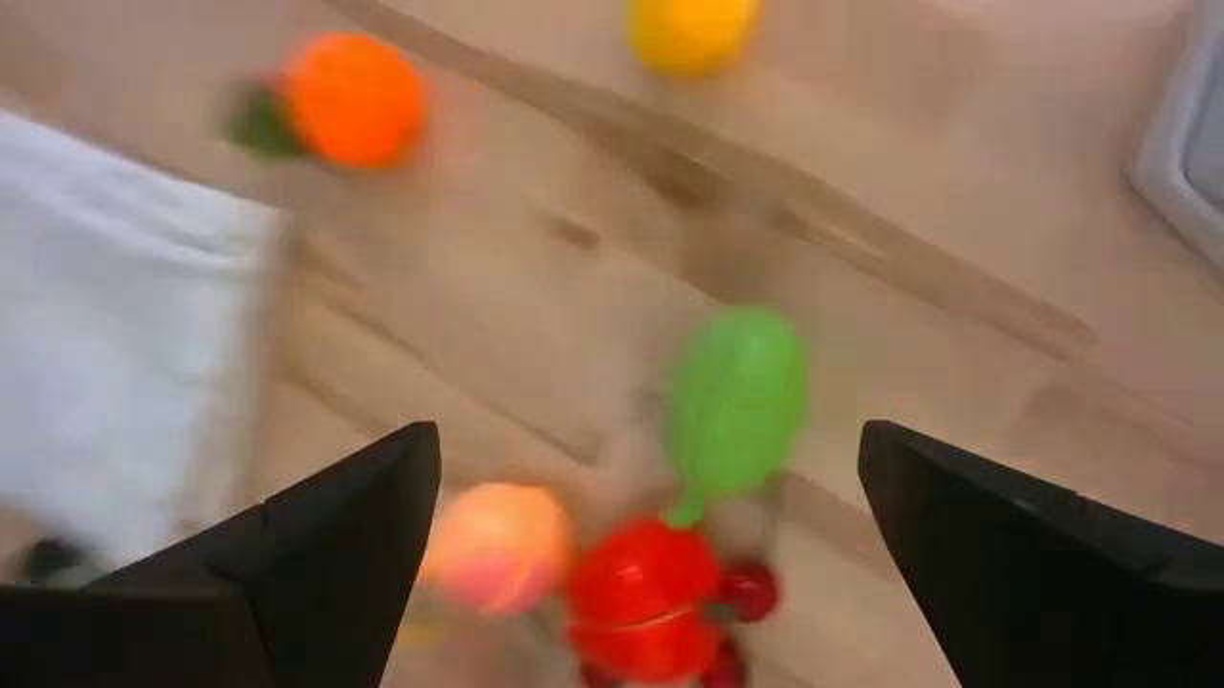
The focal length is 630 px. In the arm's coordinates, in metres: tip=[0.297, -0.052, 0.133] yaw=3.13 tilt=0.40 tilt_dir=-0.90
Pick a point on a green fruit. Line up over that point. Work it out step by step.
Green fruit: pixel (737, 392)
Spot straight below the gripper: (720, 381)
Error right in the picture ≈ 0.006 m
Error up in the picture ≈ -0.004 m
Picture right, in the arm's axes = (cos(yaw), sin(yaw)) = (cos(3.13), sin(3.13)) = (-1.000, 0.012)
Picture up, in the arm's axes = (-sin(yaw), cos(yaw)) = (-0.012, -1.000)
Move = error right × picture right + error up × picture up = 0.006 × (-1.000, 0.012) + (-0.004) × (-0.012, -1.000) = (-0.006, 0.004) m
New position = tip + move = (0.297, -0.052) + (-0.006, 0.004) = (0.291, -0.048) m
Distance to move = √((-0.006)² + 0.004²) = 0.007 m
Lined up to begin with (within 0.02 m)? 0.007 < 0.02, so yes
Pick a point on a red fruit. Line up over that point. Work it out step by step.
Red fruit: pixel (750, 581)
Spot straight below the gripper: (720, 381)
Error right in the picture ≈ 0.011 m
Error up in the picture ≈ -0.080 m
Picture right, in the arm's axes = (cos(yaw), sin(yaw)) = (cos(3.13), sin(3.13)) = (-1.000, 0.012)
Picture up, in the arm's axes = (-sin(yaw), cos(yaw)) = (-0.012, -1.000)
Move = error right × picture right + error up × picture up = 0.011 × (-1.000, 0.012) + (-0.080) × (-0.012, -1.000) = (-0.010, 0.080) m
New position = tip + move = (0.297, -0.052) + (-0.010, 0.080) = (0.287, 0.028) m
Distance to move = √((-0.010)² + 0.080²) = 0.081 m
Lined up to begin with (within 0.02 m)? 0.081 ≥ 0.02, so no
